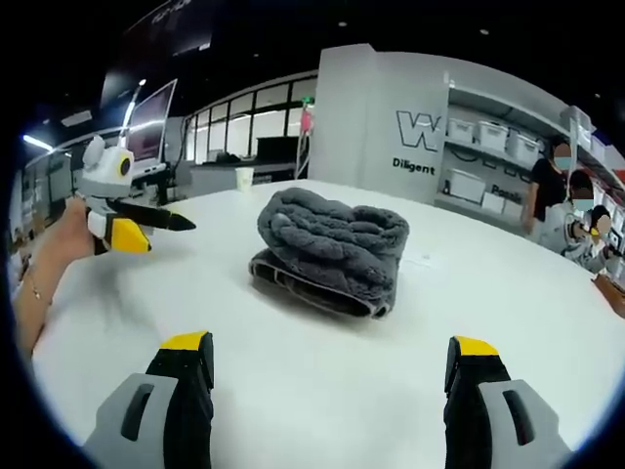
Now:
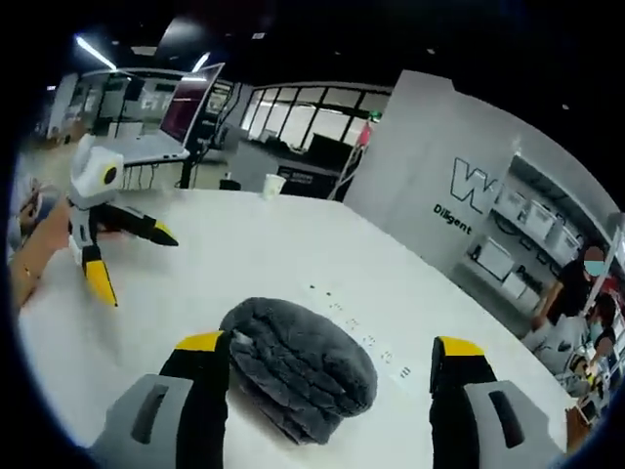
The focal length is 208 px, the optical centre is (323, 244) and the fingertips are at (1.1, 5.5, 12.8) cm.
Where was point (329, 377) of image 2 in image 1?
[364, 223]
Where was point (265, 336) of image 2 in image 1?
[298, 211]
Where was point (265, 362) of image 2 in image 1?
[305, 228]
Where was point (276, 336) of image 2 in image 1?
[308, 209]
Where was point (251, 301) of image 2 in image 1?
[277, 194]
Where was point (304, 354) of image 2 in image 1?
[336, 212]
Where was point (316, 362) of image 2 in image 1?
[349, 215]
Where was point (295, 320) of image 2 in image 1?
[317, 197]
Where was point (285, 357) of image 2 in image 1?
[320, 220]
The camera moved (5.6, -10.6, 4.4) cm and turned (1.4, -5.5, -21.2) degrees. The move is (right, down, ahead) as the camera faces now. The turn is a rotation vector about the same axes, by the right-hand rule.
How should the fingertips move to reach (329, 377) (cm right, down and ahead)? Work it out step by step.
Same point in image 1: (364, 223)
Lens distortion: too large to triangulate
Depth by eye ≈ 14.4 cm
Right of the camera ≈ 0.5 cm
Down from the camera ≈ 10.9 cm
From the fingertips = (right, down, depth) - fingertips = (0.5, 10.9, 14.4) - (1.1, 5.5, 12.8) = (-0.6, 5.4, 1.6) cm
Would the fingertips close on that exact spot? no
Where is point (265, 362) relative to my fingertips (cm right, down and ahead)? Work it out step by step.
Same point in image 1: (305, 228)
Lens distortion: too large to triangulate
Depth by eye ≈ 14.4 cm
Right of the camera ≈ -4.7 cm
Down from the camera ≈ 9.6 cm
From the fingertips = (right, down, depth) - fingertips = (-4.7, 9.6, 14.4) - (1.1, 5.5, 12.8) = (-5.8, 4.1, 1.6) cm
Would the fingertips close on that exact spot? no
